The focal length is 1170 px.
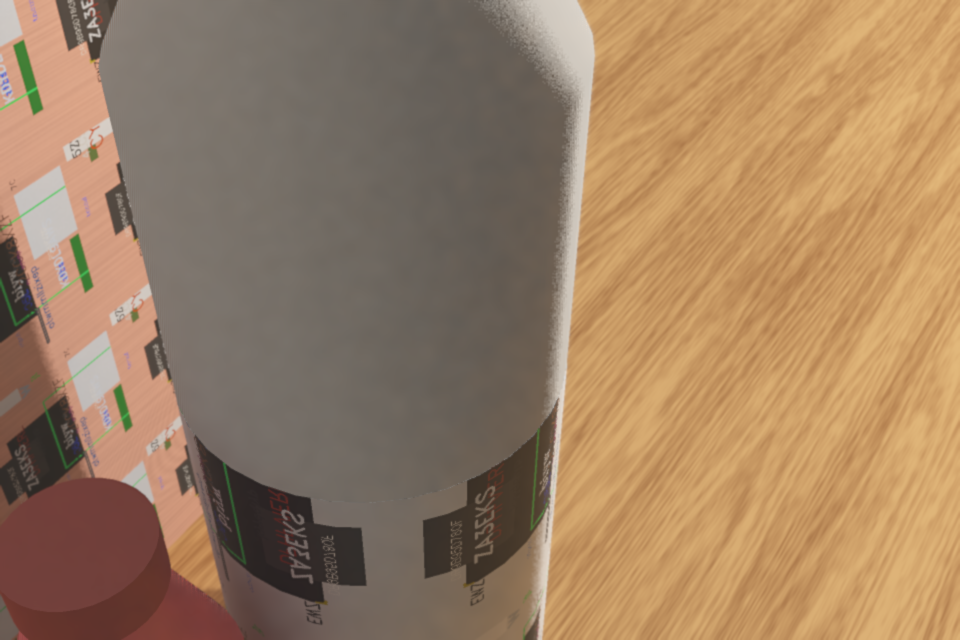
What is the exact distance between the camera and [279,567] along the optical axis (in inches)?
9.93

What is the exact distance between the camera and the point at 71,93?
0.955ft

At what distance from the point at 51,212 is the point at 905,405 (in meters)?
0.330

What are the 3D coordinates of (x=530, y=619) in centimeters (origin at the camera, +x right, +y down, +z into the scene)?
(1.3, 7.7, 29.9)

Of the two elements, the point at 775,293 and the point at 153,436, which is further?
the point at 775,293

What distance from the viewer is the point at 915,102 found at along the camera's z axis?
628 mm

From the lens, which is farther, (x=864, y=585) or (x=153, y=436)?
(x=864, y=585)

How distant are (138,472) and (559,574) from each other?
0.146m

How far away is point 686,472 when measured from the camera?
437mm

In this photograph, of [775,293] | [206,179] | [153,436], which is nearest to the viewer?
[206,179]

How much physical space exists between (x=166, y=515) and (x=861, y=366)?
28.1cm

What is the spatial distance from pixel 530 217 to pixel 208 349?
0.064 metres

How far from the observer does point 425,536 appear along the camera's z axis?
241 millimetres

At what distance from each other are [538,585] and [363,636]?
5.2 centimetres

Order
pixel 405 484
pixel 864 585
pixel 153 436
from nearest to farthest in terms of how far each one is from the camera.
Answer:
pixel 405 484 → pixel 153 436 → pixel 864 585

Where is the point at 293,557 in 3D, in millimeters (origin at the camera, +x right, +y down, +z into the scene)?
(-40, 50, 247)

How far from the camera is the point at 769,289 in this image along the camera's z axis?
0.514 m

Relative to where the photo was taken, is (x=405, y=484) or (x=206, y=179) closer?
(x=206, y=179)

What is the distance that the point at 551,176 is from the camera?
0.199m

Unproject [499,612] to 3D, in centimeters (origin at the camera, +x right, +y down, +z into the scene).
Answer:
(0.5, 7.0, 27.7)

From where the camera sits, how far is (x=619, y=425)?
45.4 centimetres

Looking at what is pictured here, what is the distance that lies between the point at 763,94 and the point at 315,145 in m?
0.499

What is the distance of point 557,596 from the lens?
397 mm
